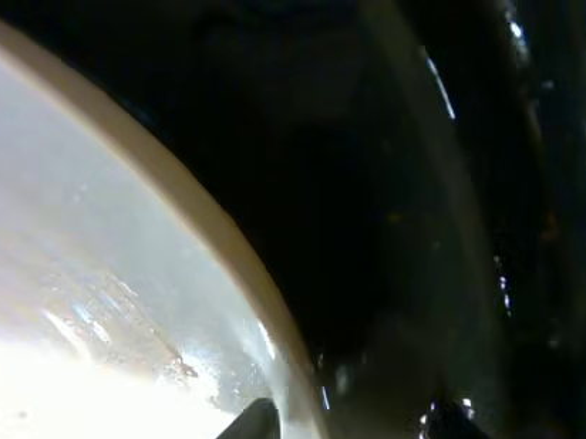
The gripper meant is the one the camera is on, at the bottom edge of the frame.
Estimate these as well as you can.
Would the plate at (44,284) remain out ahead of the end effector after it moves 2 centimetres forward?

No.

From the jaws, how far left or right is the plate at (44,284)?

Just about 6.0 centimetres left.

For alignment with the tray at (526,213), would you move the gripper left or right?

It's right for the tray at (526,213).

